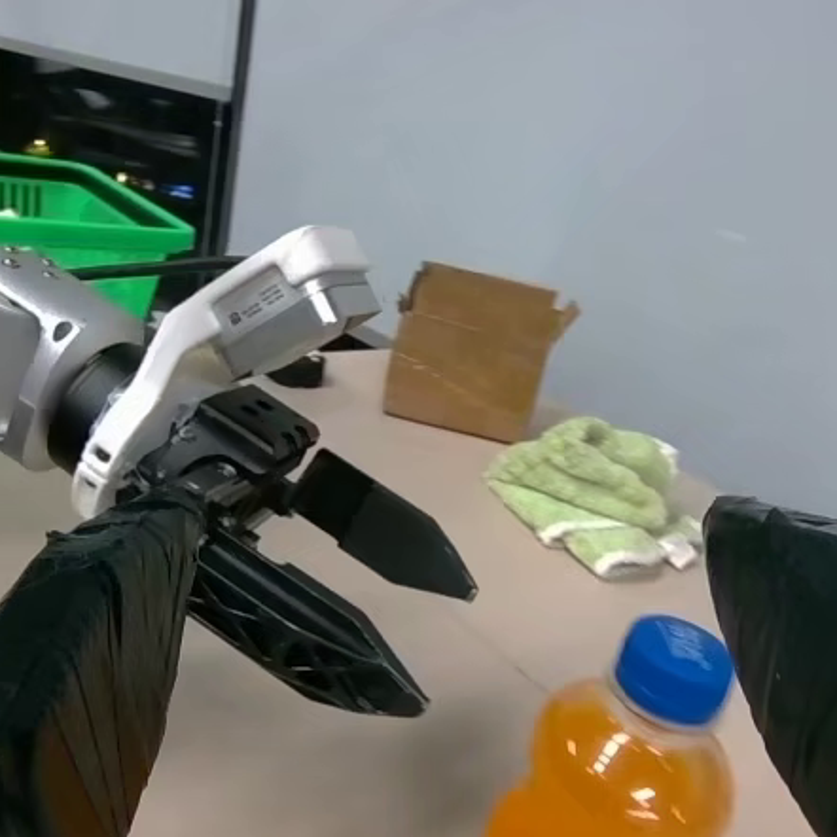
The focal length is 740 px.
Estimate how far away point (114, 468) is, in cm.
21.5
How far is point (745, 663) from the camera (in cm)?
8.9
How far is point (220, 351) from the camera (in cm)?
22.5
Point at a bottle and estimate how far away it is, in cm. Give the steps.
Position in the image: (623, 796)
Endpoints: (533, 745), (720, 836)
Size in pixels = sqrt((720 - 533)^2 + (836 - 745)^2) = 208 px
Physical size: about 5.2 cm
Distance from the camera = focal length * physical size / size in pixels = 740 * 5.2 / 208 = 18.5 cm
